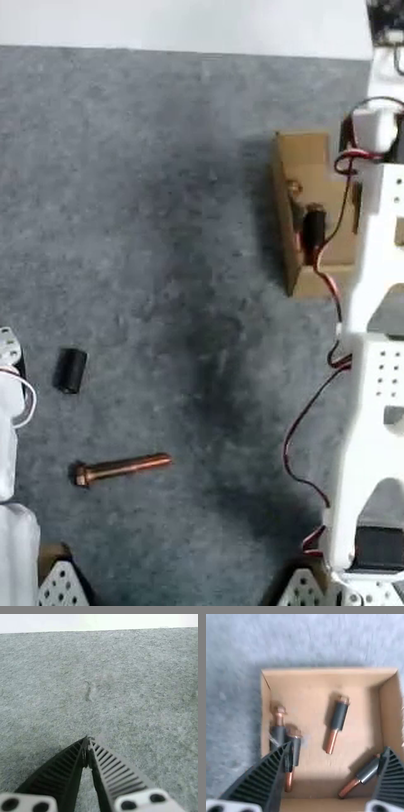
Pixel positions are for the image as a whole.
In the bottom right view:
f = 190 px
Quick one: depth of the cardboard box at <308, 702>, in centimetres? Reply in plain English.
It's about 25.6cm away.
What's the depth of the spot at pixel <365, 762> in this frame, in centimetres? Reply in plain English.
Estimated at 24.3cm.
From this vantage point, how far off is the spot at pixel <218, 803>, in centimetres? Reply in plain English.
Roughly 7.1cm from the viewpoint.
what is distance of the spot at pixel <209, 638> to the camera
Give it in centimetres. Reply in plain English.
The depth is 26.7cm.
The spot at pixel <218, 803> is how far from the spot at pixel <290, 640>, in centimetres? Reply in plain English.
Roughly 24.2cm.
